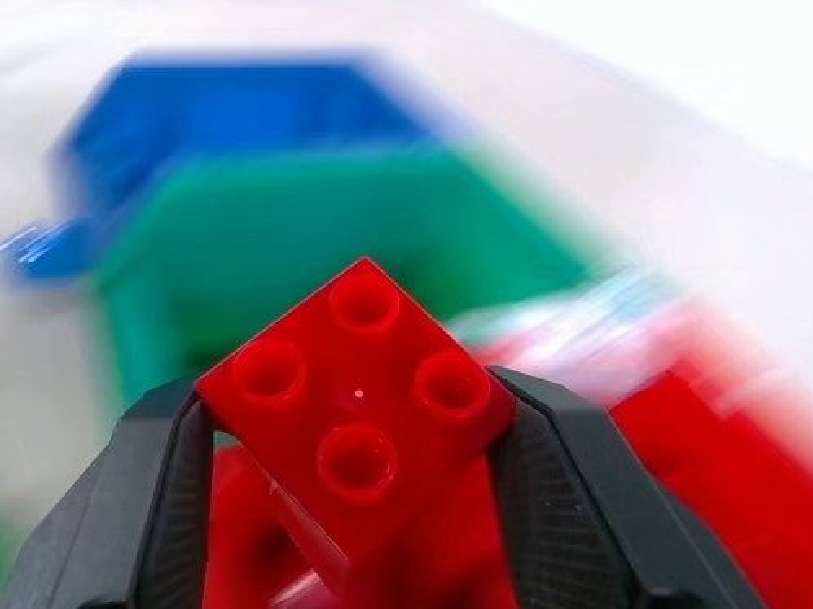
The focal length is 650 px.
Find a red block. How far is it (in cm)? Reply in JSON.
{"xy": [364, 411], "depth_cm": 8.4}
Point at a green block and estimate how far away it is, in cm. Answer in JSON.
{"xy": [497, 249], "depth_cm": 27.2}
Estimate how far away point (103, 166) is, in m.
0.312
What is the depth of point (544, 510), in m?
0.073
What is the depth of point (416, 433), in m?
0.083
